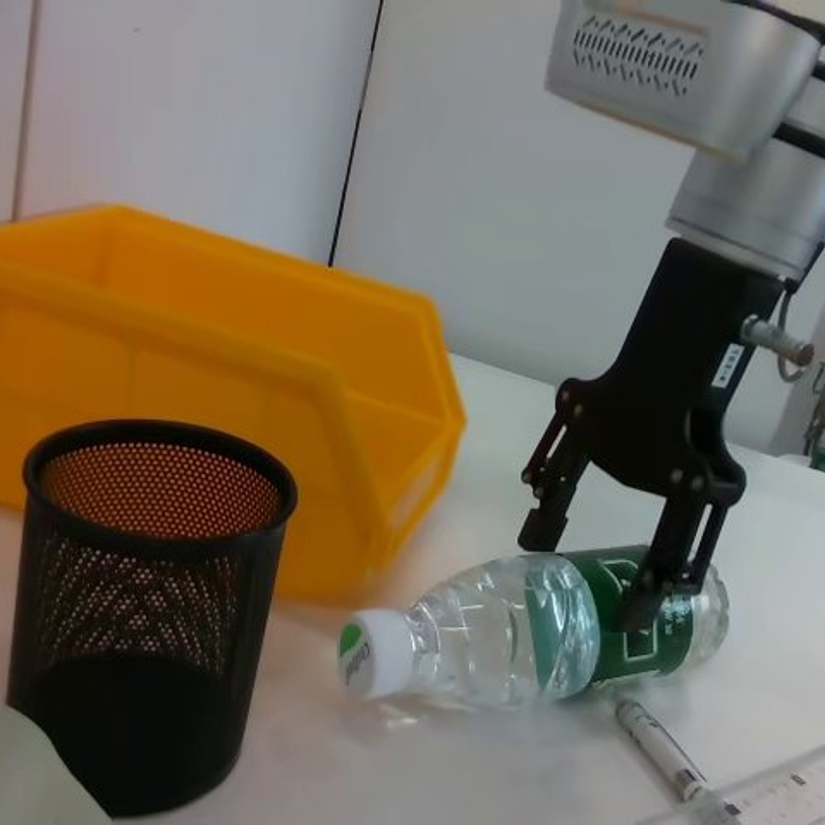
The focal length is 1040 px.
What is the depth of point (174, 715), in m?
0.329
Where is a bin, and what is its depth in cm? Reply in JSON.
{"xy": [97, 313], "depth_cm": 43.0}
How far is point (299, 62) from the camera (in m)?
0.725
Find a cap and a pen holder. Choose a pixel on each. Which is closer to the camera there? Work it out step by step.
Cap: at (375, 636), depth ~ 38.5 cm
Pen holder: at (124, 592), depth ~ 30.6 cm
Comparison: 30.6 < 38.5
Closer: pen holder
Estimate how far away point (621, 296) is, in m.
0.837
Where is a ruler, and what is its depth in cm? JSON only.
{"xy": [818, 782], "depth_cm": 44.3}
